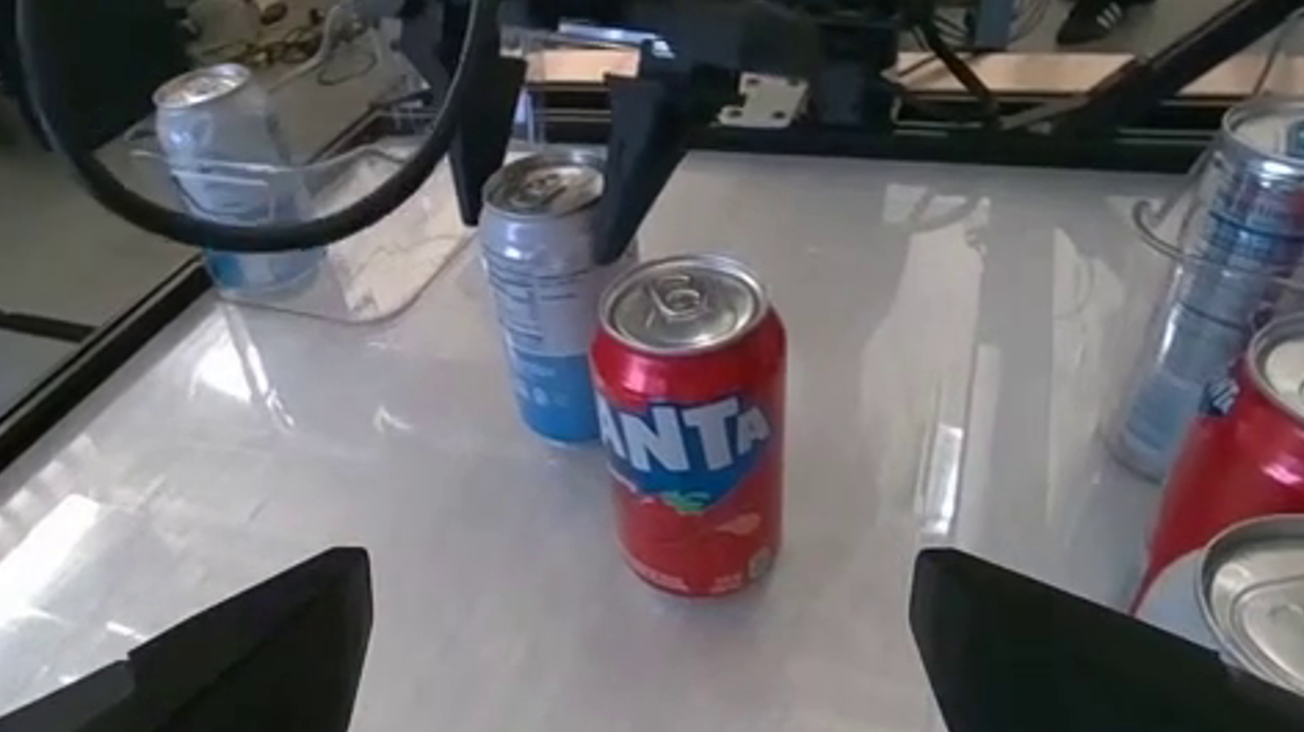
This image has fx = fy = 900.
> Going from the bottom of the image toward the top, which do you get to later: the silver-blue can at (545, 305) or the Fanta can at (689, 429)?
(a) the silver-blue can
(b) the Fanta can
a
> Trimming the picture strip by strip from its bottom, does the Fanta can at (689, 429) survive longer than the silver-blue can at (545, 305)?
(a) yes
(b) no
b
